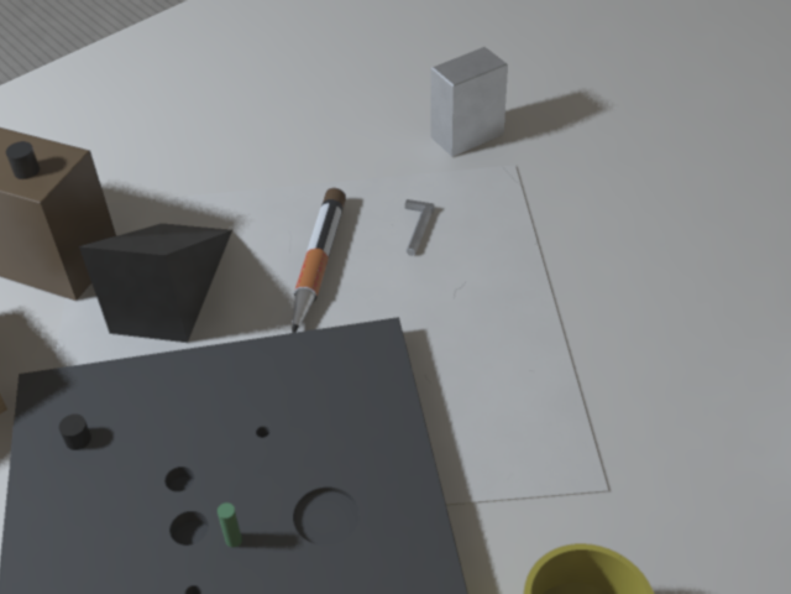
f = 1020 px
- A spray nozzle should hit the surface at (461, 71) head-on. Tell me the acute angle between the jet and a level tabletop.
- Roughly 90 deg
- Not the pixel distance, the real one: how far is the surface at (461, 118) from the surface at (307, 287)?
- Roughly 0.16 m
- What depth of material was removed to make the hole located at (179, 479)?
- Roughly 0.01 m
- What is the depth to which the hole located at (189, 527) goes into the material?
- Roughly 0.01 m
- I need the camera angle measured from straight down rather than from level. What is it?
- Roughly 43 deg
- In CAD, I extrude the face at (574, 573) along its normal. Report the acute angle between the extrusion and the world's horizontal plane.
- Roughly 0 deg
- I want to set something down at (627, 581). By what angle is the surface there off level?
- Roughly 90 deg
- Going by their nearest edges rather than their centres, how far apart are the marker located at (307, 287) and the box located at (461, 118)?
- Roughly 0.08 m
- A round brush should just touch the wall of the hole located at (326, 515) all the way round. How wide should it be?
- Roughly 0.03 m
